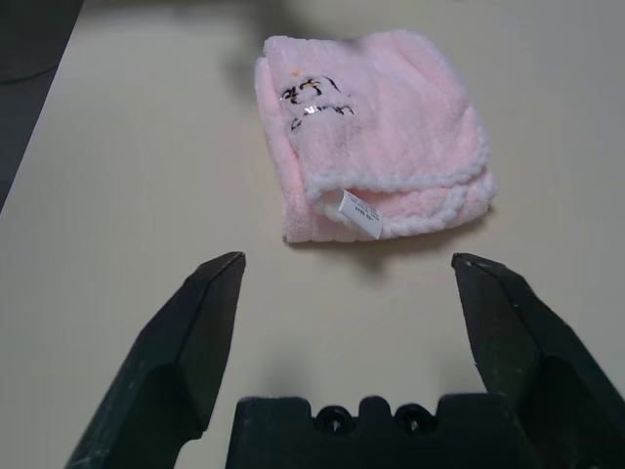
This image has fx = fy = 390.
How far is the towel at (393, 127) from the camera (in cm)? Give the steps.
Actual span ~ 12.7 cm
Endpoints: (269, 147), (477, 114)
Span in the image = sqrt((477 - 269)**2 + (147 - 114)**2) = 211 px
Depth = focal length * actual span / span in the image = 390 * 12.7 / 211 = 23.5 cm
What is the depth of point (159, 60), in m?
0.29
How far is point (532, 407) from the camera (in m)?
0.08
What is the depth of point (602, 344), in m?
0.19
